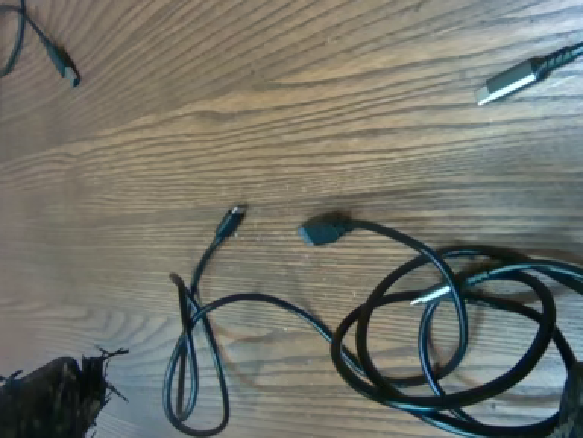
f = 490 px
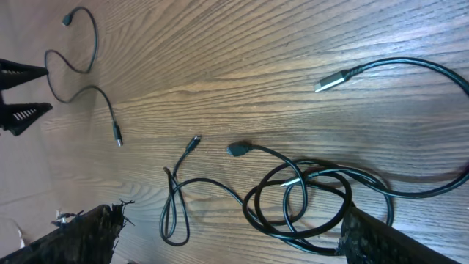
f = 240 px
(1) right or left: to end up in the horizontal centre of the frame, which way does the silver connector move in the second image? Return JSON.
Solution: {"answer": "left"}
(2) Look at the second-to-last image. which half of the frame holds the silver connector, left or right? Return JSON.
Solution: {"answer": "right"}
